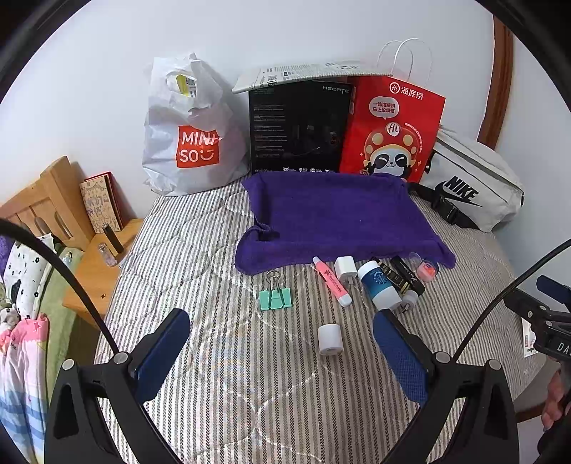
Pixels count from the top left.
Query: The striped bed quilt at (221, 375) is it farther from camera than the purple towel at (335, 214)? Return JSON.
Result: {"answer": false}
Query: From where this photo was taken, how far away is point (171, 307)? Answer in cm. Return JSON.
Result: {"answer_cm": 27.7}
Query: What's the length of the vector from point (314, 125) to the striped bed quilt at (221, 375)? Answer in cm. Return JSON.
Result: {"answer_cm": 47.1}
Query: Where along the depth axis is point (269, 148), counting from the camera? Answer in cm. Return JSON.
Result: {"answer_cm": 44.7}
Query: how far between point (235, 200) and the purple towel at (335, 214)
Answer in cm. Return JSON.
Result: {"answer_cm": 20.6}
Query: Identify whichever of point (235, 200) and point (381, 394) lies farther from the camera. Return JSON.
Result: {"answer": "point (235, 200)"}
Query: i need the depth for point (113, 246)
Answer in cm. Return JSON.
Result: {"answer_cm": 52.7}
